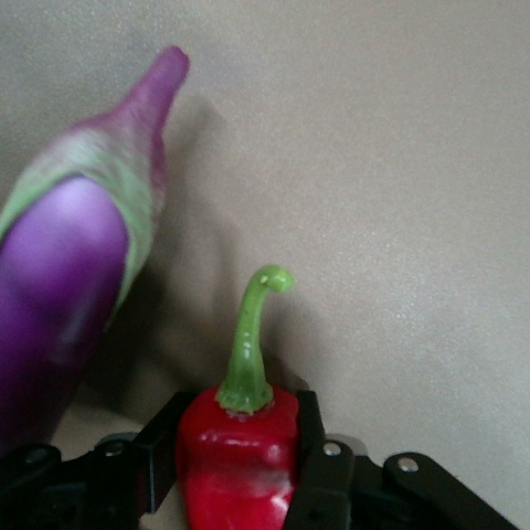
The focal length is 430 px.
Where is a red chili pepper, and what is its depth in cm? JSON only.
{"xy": [237, 431], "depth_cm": 12.3}
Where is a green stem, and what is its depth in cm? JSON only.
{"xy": [245, 391], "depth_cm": 13.0}
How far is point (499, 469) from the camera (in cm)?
16.8
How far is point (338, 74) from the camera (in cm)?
13.1
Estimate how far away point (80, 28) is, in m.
0.12
